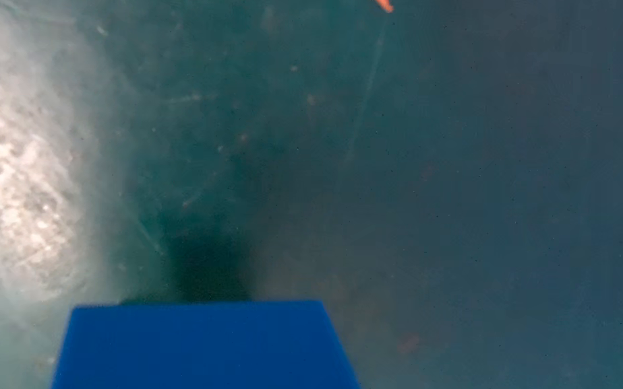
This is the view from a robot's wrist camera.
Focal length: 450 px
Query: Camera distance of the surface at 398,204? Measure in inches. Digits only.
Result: 4.2
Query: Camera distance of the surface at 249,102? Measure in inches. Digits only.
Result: 3.4
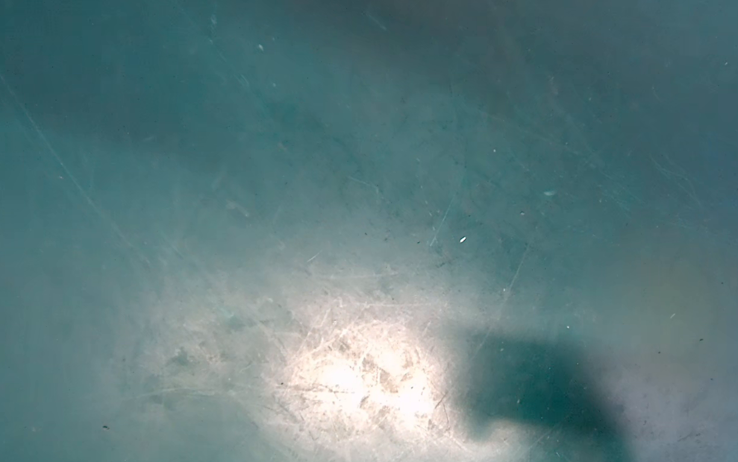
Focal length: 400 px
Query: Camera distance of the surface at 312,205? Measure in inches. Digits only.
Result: 6.6
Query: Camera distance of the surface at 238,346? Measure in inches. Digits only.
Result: 7.2
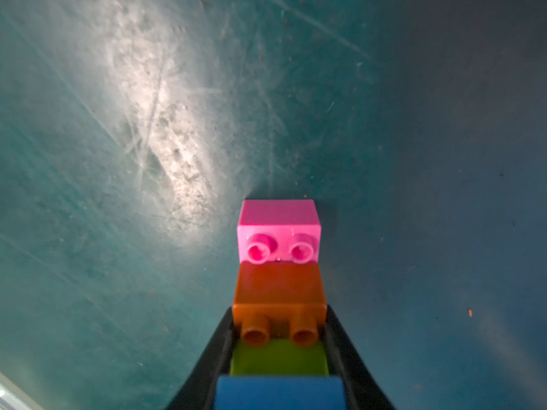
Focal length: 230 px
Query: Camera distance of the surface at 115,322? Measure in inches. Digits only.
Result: 5.3
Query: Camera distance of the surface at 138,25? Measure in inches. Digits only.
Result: 2.8
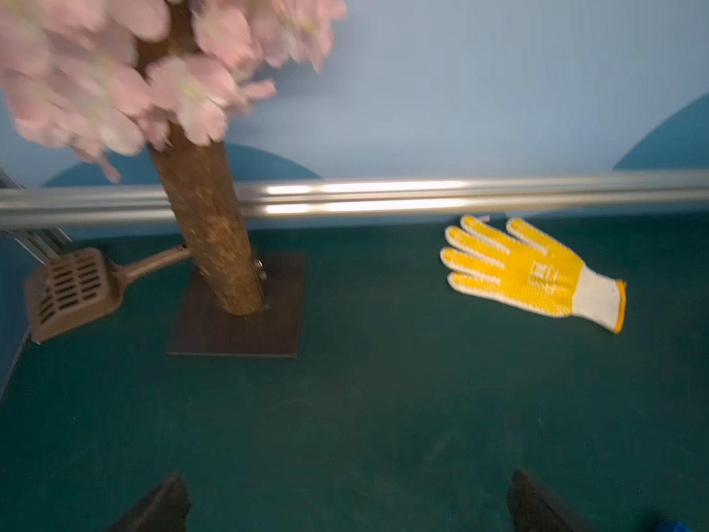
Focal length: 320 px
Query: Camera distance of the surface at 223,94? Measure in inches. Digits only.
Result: 6.7
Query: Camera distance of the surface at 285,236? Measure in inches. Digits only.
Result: 17.0
